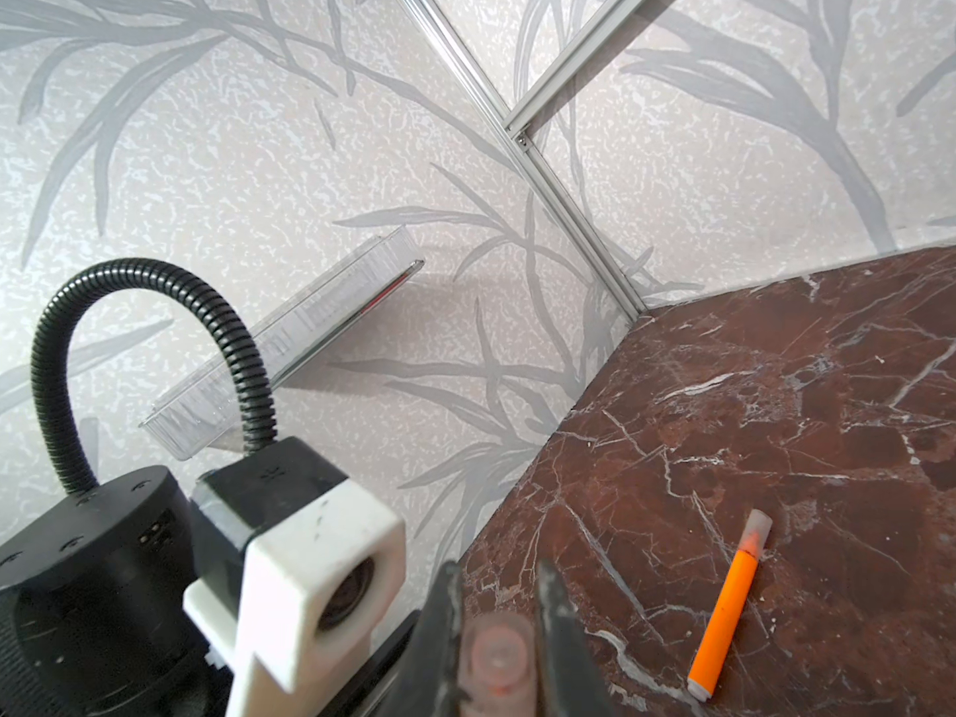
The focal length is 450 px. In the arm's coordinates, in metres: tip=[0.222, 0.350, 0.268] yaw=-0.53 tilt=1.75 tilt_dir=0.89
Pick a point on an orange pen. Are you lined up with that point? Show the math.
Orange pen: pixel (708, 662)
Spot straight below the gripper: below the image
Gap right in the image ≈ -0.013 m
Gap up in the image ≈ 0.159 m
Image right, in the arm's axes = (cos(yaw), sin(yaw)) = (cos(-0.53), sin(-0.53)) = (0.863, -0.506)
Image up, in the arm's axes = (-sin(yaw), cos(yaw)) = (0.506, 0.863)
Move = gap right * image right + gap up * image up = -0.013 * (0.863, -0.506) + 0.159 * (0.506, 0.863) = (0.069, 0.144) m
Target = tip + move = (0.222, 0.350) + (0.069, 0.144) = (0.291, 0.494) m
Length of the move = sqrt(0.069^2 + 0.144^2) = 0.160 m
Lined up (within 0.02 m)? 0.160 >= 0.02, so no
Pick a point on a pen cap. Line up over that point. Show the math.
Pen cap: pixel (756, 524)
Spot straight below the gripper: below the image
Gap right in the image ≈ 0.068 m
Gap up in the image ≈ 0.223 m
Image right, in the arm's axes = (cos(yaw), sin(yaw)) = (cos(-0.53), sin(-0.53)) = (0.863, -0.506)
Image up, in the arm's axes = (-sin(yaw), cos(yaw)) = (0.506, 0.863)
Move = gap right * image right + gap up * image up = 0.068 * (0.863, -0.506) + 0.223 * (0.506, 0.863) = (0.172, 0.158) m
Target = tip + move = (0.222, 0.350) + (0.172, 0.158) = (0.394, 0.508) m
Length of the move = sqrt(0.172^2 + 0.158^2) = 0.234 m
Lined up before the move (within 0.02 m)? 0.234 >= 0.02, so no
